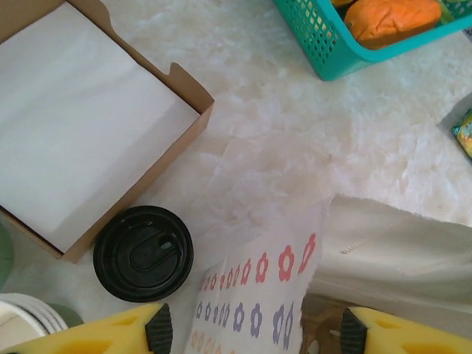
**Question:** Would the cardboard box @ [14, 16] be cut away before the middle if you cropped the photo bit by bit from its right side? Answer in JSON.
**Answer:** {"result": "no"}

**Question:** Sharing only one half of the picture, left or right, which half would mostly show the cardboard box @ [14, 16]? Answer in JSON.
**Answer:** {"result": "left"}

